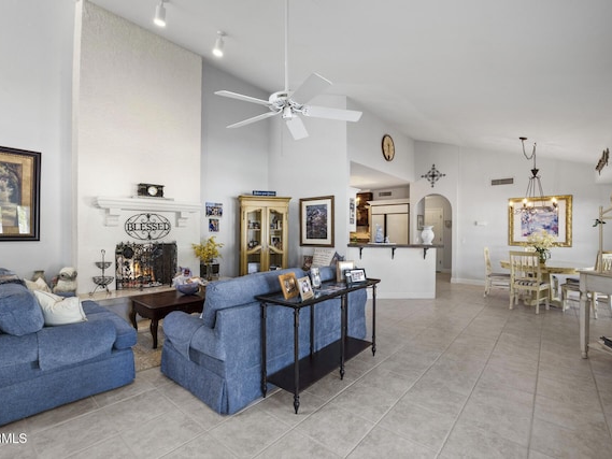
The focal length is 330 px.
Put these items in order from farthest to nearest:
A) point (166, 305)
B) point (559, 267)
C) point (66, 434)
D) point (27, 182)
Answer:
point (559, 267)
point (27, 182)
point (166, 305)
point (66, 434)

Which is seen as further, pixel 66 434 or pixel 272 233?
pixel 272 233

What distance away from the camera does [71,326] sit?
2475mm

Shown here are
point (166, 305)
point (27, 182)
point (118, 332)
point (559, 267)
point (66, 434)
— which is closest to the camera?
point (66, 434)

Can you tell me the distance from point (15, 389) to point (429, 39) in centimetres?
457

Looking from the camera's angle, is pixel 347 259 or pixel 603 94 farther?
pixel 347 259

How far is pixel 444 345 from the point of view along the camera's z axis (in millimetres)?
3742

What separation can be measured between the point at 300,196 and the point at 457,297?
361 cm

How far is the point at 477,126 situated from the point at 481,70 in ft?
7.79

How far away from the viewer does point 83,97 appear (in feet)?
13.7

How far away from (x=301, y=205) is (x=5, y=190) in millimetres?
4426

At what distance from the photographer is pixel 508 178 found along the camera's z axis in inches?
297

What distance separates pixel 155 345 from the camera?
352cm

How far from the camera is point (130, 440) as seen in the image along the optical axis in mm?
1999

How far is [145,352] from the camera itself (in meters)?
3.43

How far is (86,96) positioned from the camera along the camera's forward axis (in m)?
4.19

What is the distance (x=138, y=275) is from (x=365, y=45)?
171 inches

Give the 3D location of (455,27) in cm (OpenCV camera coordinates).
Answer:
(137, -186, 306)

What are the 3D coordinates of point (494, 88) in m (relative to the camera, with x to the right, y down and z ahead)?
(2.29, -1.72, 4.07)

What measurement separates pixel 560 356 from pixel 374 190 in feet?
23.3

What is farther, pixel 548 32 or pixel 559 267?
pixel 559 267

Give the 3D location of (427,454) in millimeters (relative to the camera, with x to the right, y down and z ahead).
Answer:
(710, 1320, 1948)

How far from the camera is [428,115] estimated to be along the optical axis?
595 centimetres
